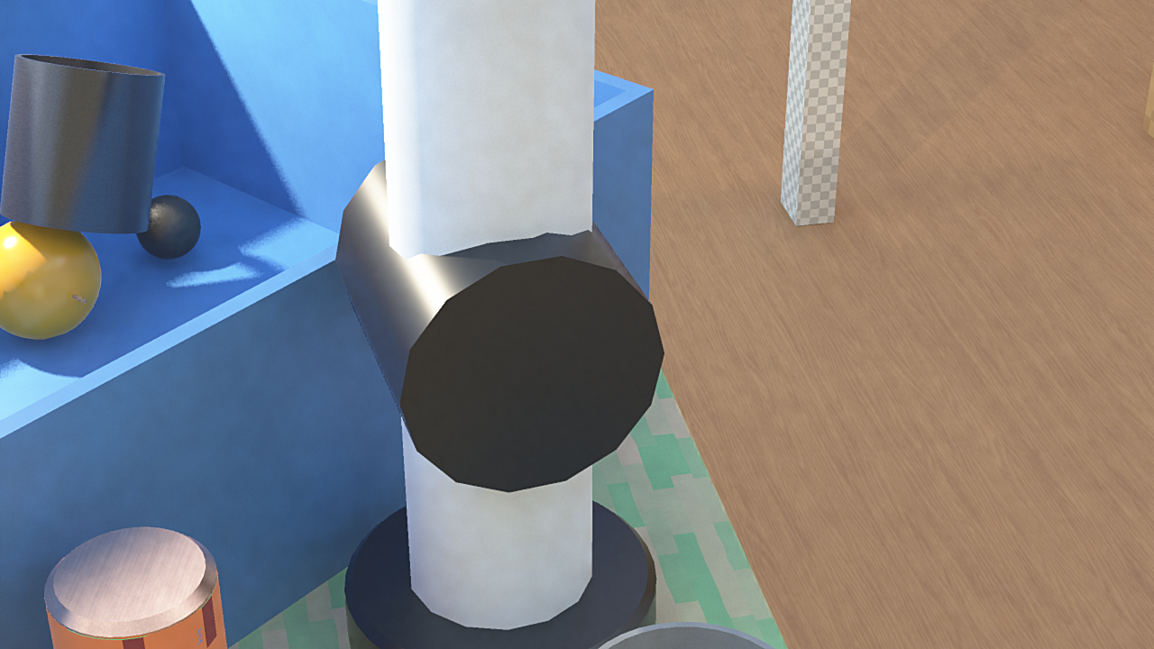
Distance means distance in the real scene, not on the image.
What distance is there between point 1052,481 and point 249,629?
5.290 feet

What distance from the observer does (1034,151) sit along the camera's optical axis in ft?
10.144

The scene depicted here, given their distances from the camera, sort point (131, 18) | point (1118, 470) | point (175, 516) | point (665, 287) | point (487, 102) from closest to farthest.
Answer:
point (487, 102) → point (175, 516) → point (131, 18) → point (1118, 470) → point (665, 287)

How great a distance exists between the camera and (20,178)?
106.3 cm

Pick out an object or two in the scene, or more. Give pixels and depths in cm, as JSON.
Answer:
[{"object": "mug", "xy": [81, 144], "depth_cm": 105.3}]

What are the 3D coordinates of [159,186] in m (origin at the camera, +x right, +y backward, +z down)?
(-0.278, -1.276, -0.092)

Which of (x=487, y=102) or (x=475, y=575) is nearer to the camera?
(x=487, y=102)

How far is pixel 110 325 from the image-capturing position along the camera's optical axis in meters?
1.126

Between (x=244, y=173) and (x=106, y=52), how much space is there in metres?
0.117

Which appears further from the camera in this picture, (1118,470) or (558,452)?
(1118,470)

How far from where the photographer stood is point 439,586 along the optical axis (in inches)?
33.32

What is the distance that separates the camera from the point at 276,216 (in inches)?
48.79

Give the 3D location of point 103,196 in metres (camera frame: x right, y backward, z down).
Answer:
(-0.263, -1.063, -0.071)

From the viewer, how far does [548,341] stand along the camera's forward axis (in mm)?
753

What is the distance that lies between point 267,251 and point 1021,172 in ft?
6.711

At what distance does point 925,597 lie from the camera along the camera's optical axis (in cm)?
214.9

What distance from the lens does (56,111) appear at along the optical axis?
3.443ft

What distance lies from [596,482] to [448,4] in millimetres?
366
